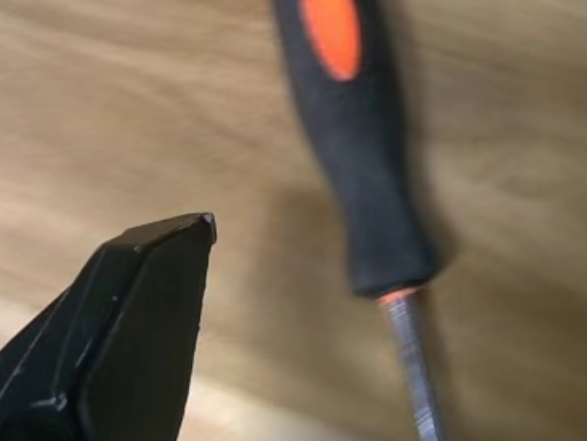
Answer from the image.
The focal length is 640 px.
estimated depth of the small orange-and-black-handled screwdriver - 5.0 inches.
